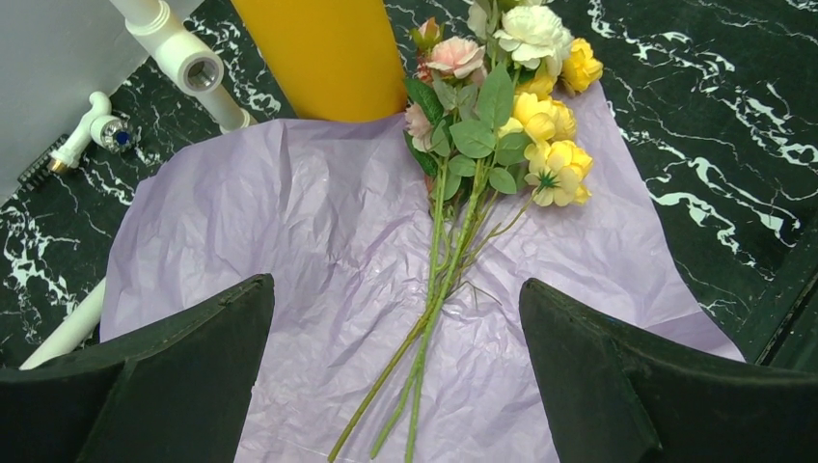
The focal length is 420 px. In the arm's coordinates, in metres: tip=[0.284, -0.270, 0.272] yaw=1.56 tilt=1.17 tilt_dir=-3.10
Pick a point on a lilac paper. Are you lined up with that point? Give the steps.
Lilac paper: pixel (287, 200)
Where the gripper would land if it went straight down: (430, 330)
Gap right in the picture ≈ -0.127 m
Gap up in the picture ≈ 0.117 m
Picture right, in the arm's axes = (cos(yaw), sin(yaw)) = (cos(1.56), sin(1.56)) = (0.011, 1.000)
Picture up, in the arm's axes = (-sin(yaw), cos(yaw)) = (-1.000, 0.011)
Move = gap right * picture right + gap up * picture up = -0.127 * (0.011, 1.000) + 0.117 * (-1.000, 0.011) = (-0.118, -0.126) m
New position = tip + move = (0.284, -0.270) + (-0.118, -0.126) = (0.166, -0.396) m
Distance to move = sqrt((-0.118)^2 + (-0.126)^2) = 0.173 m
Lined up (within 0.02 m)? 0.173 >= 0.02, so no
